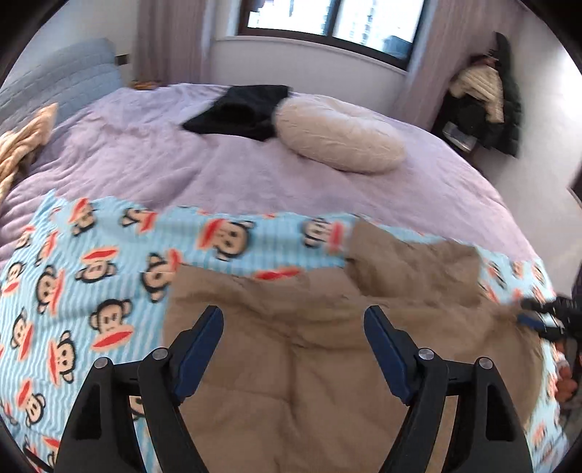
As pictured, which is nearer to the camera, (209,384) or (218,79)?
(209,384)

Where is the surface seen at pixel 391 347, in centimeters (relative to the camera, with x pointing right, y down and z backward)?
(3.9, 3.9, -7.5)

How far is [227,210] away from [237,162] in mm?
155

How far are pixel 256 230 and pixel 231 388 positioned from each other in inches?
8.34

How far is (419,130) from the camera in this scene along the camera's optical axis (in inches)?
38.24

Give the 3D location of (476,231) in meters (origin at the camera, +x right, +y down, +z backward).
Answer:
(0.493, -0.047, -0.454)

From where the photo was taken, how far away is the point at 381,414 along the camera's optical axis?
0.17 m

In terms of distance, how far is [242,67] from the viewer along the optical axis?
1185mm

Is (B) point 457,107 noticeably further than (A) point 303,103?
Yes

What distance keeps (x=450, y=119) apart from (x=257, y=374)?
1.84 metres

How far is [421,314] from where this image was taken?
0.24 meters

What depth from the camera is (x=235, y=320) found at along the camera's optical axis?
0.21 meters

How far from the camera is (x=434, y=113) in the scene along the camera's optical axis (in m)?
1.19

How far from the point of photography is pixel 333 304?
0.23 metres

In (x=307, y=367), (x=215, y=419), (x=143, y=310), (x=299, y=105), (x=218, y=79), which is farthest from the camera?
(x=218, y=79)

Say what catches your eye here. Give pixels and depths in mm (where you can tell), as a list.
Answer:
- blue monkey-print blanket [90, 290]
- lilac bed [182, 163]: 432 mm
- padded tan jacket [309, 363]: 199 mm

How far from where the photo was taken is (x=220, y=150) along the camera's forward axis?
479 mm

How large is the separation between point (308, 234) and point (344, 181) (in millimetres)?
192
